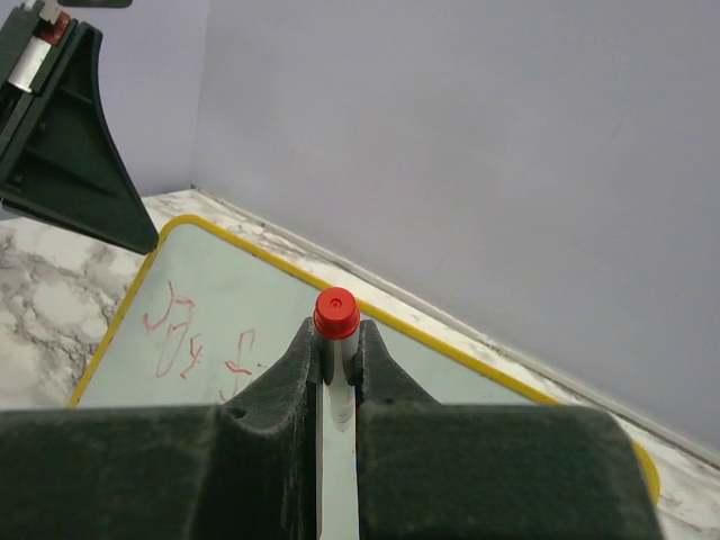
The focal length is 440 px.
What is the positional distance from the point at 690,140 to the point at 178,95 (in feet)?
2.48

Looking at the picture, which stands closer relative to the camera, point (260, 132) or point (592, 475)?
point (592, 475)

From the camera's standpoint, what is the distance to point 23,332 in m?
0.41

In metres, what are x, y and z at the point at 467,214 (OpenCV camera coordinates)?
(0.150, -0.085, 0.635)

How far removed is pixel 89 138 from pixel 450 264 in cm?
51.8

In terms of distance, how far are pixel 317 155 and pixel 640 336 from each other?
0.54m

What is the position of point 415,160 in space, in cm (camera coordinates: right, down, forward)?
(7.7, -16.6, 64.8)

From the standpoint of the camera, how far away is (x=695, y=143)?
0.49 meters

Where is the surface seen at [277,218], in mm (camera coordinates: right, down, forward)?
(-155, -98, 792)

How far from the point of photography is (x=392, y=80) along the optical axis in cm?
63.2

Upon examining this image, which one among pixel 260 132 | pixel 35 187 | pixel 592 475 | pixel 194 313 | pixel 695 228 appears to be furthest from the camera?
pixel 260 132

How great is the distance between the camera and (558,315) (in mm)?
614

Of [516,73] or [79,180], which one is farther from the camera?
[516,73]

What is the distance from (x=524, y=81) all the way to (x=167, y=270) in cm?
49.5

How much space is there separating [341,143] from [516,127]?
26.5cm

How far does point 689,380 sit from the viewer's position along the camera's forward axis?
561 mm

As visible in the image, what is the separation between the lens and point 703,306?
53.1 centimetres

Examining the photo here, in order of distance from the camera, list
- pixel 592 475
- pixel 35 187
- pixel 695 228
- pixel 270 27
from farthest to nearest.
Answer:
pixel 270 27 → pixel 695 228 → pixel 35 187 → pixel 592 475

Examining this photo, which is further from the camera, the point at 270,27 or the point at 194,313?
the point at 270,27

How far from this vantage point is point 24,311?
43.3 centimetres

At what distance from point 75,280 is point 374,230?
0.41 metres

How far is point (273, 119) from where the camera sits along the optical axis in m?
0.74

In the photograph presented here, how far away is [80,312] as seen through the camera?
456mm
